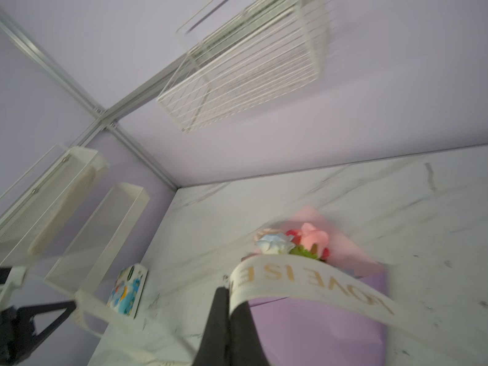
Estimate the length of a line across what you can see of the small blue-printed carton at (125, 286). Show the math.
Physical span ≈ 8.7 cm
Edges: (115, 283), (141, 292)
Span in pixels = √((141 - 115)² + (292 - 283)²) = 28 px
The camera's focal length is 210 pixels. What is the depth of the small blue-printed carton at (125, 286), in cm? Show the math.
Distance from the camera = focal length · physical span / span in pixels = 210 · 8.7 / 28 = 65.2 cm
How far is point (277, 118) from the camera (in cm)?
52.2
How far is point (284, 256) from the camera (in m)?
0.091
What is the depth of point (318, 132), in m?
0.511
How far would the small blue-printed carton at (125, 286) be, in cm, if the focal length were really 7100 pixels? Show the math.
Distance from the camera = focal length · physical span / span in pixels = 7100 · 8.7 / 28 = 2206.1 cm
